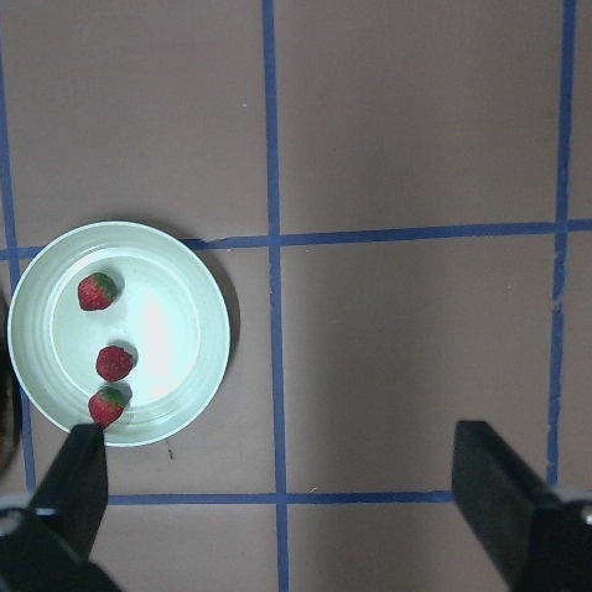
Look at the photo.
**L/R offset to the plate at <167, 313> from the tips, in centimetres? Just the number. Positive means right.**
-8.0

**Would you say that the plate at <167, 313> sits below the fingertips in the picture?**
no

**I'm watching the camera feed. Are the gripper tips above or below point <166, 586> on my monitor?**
above

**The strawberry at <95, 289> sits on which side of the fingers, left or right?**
left

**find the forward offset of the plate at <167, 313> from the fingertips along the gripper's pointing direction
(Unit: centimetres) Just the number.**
34.6

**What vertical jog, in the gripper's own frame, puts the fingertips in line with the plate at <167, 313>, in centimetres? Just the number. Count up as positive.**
-5.2

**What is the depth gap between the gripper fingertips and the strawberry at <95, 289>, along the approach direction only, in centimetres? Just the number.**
32.5

